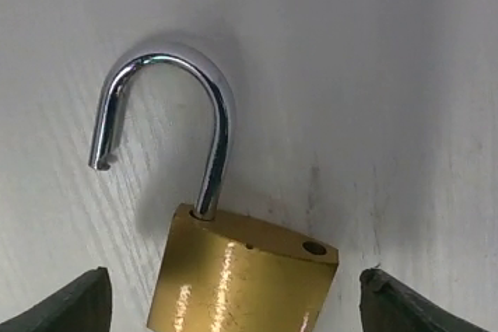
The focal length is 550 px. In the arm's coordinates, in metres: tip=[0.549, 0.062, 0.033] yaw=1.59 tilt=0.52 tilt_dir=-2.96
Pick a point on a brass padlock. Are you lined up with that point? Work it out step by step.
Brass padlock: pixel (244, 285)
Where the gripper would land: (235, 276)
Error right in the picture ≈ 0.002 m
Error up in the picture ≈ -0.003 m
Picture right, in the arm's axes = (cos(yaw), sin(yaw)) = (cos(1.59), sin(1.59)) = (-0.019, 1.000)
Picture up, in the arm's axes = (-sin(yaw), cos(yaw)) = (-1.000, -0.019)
Move = error right · picture right + error up · picture up = 0.002 · (-0.019, 1.000) + (-0.003) · (-1.000, -0.019) = (0.003, 0.002) m
New position = tip + move = (0.549, 0.062) + (0.003, 0.002) = (0.552, 0.064) m
Length of the move = √(0.003² + 0.002²) = 0.004 m
Lined up (within 0.02 m)? 0.004 < 0.02, so yes
